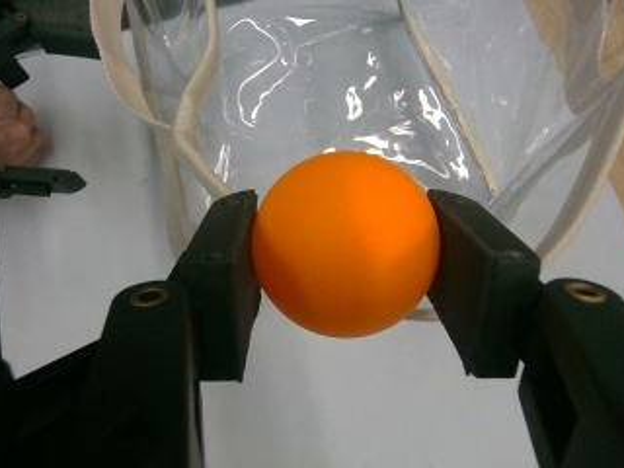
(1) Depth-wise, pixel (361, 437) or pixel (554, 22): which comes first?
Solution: Of pixel (361, 437) and pixel (554, 22), nearest the camera position is pixel (361, 437).
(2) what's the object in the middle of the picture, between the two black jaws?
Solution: it's an orange ball.
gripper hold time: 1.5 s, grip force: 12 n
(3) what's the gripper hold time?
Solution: 1.5 s
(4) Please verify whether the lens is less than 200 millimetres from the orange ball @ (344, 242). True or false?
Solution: True.
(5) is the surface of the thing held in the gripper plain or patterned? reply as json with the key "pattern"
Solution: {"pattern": "plain"}
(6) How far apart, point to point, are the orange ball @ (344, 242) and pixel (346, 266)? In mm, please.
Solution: From the orange ball @ (344, 242) to pixel (346, 266) it is 5 millimetres.
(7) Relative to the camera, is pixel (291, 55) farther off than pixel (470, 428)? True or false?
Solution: True.
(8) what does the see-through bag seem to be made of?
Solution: clear plastic
